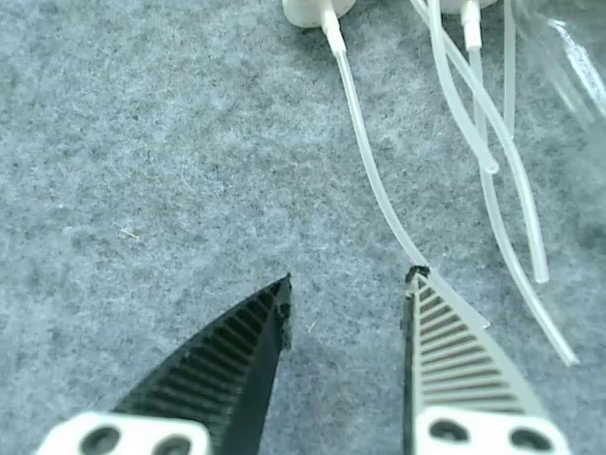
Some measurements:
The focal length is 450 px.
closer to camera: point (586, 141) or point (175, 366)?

point (175, 366)

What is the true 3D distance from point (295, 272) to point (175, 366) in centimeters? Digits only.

5.2

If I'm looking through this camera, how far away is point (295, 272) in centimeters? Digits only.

13.9

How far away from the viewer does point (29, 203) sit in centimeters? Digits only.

15.4

